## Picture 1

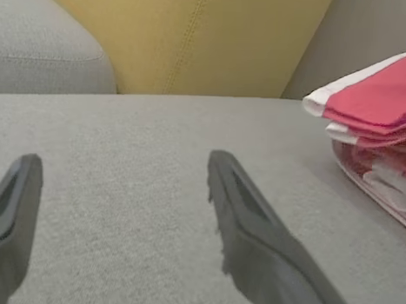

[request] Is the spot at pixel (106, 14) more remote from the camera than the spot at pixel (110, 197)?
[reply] Yes.
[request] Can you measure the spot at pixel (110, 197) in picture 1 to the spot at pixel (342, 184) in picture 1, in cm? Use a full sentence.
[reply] A string stretched from the spot at pixel (110, 197) in picture 1 to the spot at pixel (342, 184) in picture 1 would measure 20.3 cm.
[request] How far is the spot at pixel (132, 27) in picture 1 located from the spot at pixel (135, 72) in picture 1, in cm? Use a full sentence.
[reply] A string stretched from the spot at pixel (132, 27) in picture 1 to the spot at pixel (135, 72) in picture 1 would measure 6.7 cm.
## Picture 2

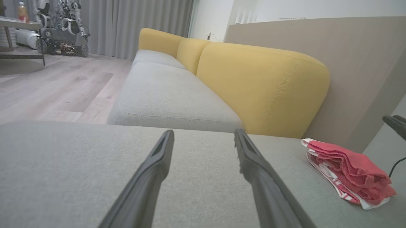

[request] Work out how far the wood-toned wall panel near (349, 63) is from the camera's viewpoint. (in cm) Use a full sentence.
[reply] The estimated depth of the wood-toned wall panel near (349, 63) from the camera is 65.4 cm.
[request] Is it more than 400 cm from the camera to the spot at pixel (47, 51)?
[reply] No.
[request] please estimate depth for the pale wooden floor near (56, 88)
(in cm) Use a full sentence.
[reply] Measured from the camera, the pale wooden floor near (56, 88) is 128.0 cm away.
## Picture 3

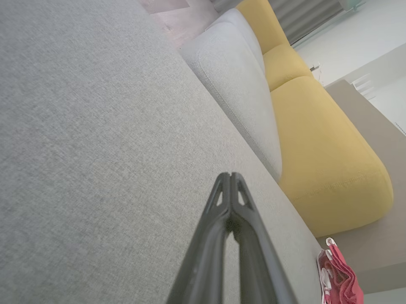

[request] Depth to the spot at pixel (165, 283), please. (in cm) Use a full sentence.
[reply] The camera is separated from the spot at pixel (165, 283) by 16.7 cm.
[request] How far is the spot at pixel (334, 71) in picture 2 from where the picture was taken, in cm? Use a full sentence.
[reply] The estimated depth of the spot at pixel (334, 71) in picture 2 from the camera is 71.0 cm.
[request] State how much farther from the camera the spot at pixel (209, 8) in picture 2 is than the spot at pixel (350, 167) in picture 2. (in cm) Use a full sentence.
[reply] The extra depth of the spot at pixel (209, 8) in picture 2 over the spot at pixel (350, 167) in picture 2 is 192.2 cm.
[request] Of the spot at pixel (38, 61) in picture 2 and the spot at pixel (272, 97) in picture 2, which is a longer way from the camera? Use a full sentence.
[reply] Comparing how far the spot at pixel (38, 61) in picture 2 and the spot at pixel (272, 97) in picture 2 are from the camera, the farther is the spot at pixel (38, 61) in picture 2.
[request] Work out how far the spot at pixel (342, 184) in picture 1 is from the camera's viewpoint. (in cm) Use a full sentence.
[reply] From the look of it, the spot at pixel (342, 184) in picture 1 is 35.7 cm from the camera.
